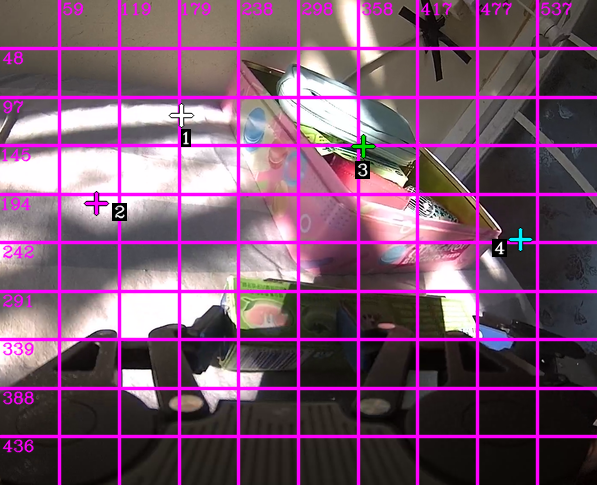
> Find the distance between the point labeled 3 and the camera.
36.3 centimeters.
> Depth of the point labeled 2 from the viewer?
18.1 centimeters.
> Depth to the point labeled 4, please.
60.0 centimeters.
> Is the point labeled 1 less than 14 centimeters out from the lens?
No.
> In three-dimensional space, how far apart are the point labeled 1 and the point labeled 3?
21.3 centimeters.
